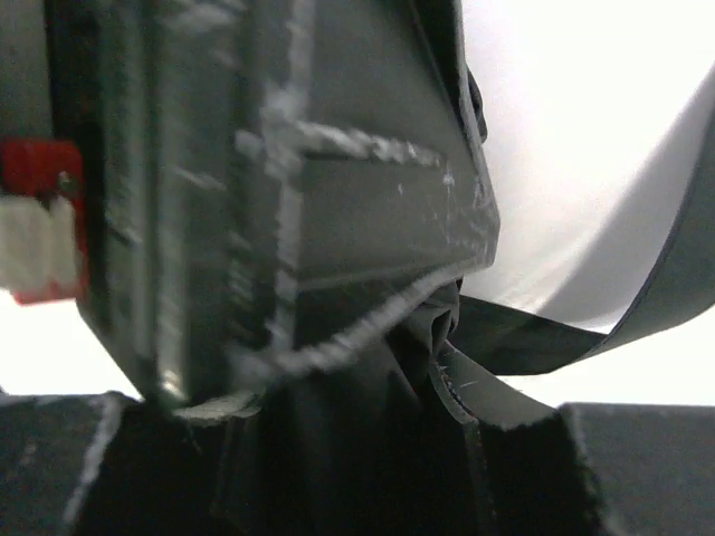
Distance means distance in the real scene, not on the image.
How far does point (657,380) sit from point (617,471)?
Answer: 5.7 in
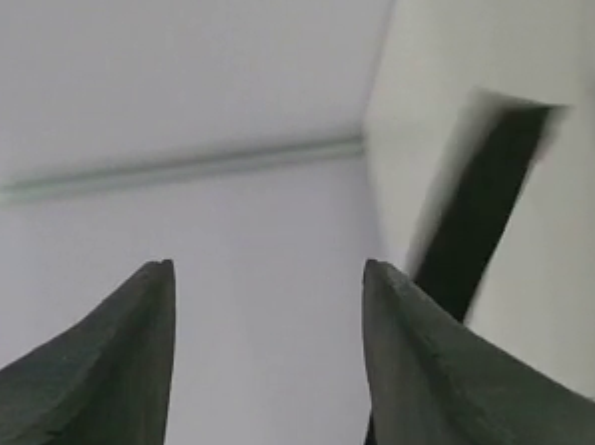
How far does point (42,242) sit from point (308,398)?
Answer: 15.1 in
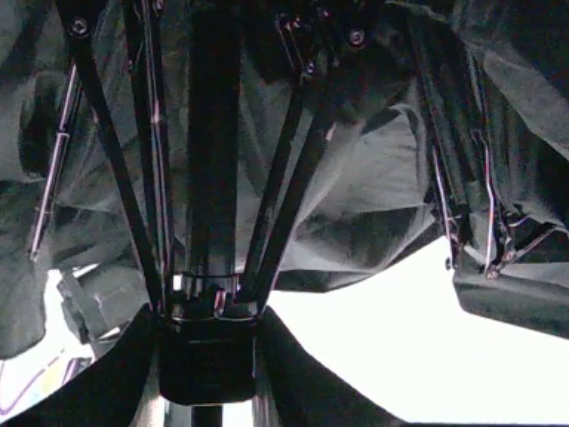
How far does point (372,355) sit from point (451,355)?
Answer: 3.0 in
